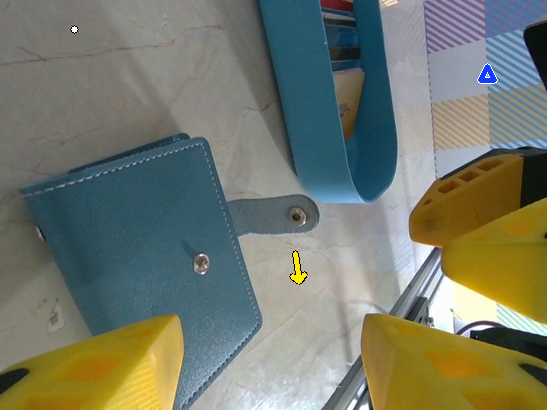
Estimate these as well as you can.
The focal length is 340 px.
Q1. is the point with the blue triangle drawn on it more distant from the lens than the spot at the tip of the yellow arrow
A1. yep

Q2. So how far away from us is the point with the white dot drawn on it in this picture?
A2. 0.125 m

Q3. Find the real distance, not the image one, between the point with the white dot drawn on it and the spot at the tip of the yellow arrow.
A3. 0.194 m

